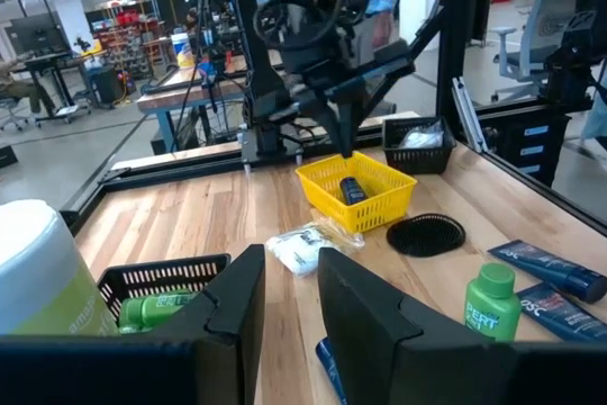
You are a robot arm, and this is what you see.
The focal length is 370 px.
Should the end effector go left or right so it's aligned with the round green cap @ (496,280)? right
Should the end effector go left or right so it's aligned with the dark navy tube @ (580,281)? right
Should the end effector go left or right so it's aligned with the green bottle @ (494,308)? right
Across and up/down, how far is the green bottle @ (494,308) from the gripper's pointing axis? 6.3in right and 4.1in down
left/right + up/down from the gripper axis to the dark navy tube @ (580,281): 11.2in right and 4.9in down
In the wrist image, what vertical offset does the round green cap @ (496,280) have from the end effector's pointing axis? 3.3in down
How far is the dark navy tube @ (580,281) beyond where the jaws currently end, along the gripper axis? 7.6in
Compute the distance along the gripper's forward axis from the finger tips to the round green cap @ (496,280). 5.0in
